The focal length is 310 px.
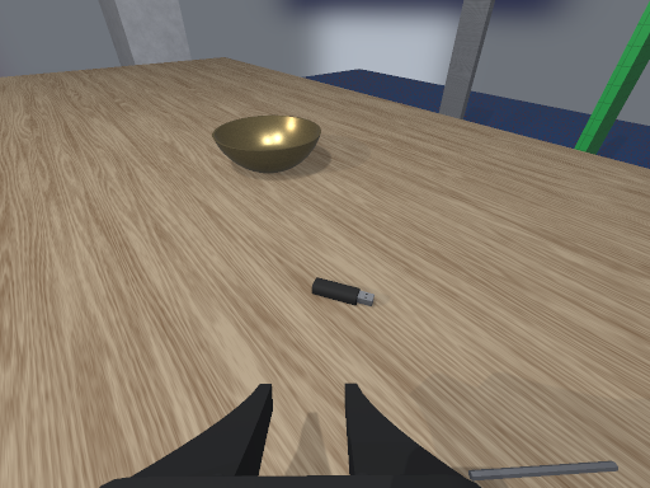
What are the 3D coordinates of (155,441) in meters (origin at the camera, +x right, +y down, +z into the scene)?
(-0.092, 0.107, 0.170)

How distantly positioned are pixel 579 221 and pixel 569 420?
9.80 inches

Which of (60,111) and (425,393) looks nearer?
(425,393)

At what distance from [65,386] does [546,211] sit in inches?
18.34

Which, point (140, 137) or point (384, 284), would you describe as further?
point (140, 137)

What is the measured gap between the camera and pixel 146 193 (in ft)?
1.265

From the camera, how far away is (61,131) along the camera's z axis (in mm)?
564

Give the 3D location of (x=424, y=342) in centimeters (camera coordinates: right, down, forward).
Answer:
(7.0, 7.0, 22.0)

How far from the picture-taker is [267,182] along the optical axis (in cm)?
41.2

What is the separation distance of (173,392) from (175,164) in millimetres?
357

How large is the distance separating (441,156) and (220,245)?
362 mm

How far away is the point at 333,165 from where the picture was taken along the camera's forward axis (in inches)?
17.90

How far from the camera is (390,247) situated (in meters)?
0.305

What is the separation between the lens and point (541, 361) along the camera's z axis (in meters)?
0.209

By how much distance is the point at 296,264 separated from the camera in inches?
11.17

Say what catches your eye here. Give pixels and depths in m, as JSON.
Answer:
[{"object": "bowl", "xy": [267, 139], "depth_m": 0.490}, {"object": "plug", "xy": [340, 292], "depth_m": 0.243}]

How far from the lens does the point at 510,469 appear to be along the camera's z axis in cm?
15.7

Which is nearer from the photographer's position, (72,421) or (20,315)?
(72,421)
